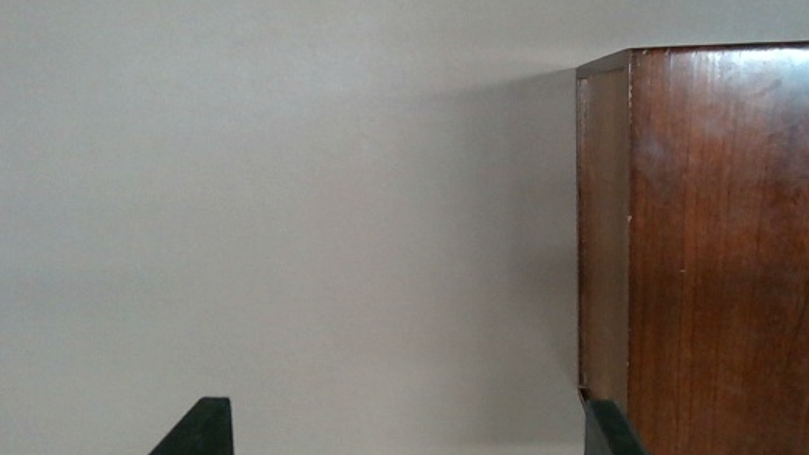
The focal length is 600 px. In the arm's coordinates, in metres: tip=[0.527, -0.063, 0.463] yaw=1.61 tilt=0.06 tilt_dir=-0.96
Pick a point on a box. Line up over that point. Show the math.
Box: pixel (766, 275)
Where the gripper would land: (459, 208)
Offset right in the image ≈ 0.217 m
Offset up in the image ≈ -0.024 m
Image right, in the arm's axes = (cos(yaw), sin(yaw)) = (cos(1.61), sin(1.61)) = (-0.039, 0.999)
Image up, in the arm's axes = (-sin(yaw), cos(yaw)) = (-0.999, -0.039)
Move = offset right * image right + offset up * image up = 0.217 * (-0.039, 0.999) + (-0.024) * (-0.999, -0.039) = (0.016, 0.218) m
Target = tip + move = (0.527, -0.063) + (0.016, 0.218) = (0.543, 0.155) m
Length of the move = sqrt(0.016^2 + 0.218^2) = 0.219 m
Lined up before the move (within 0.02 m)? 0.219 >= 0.02, so no
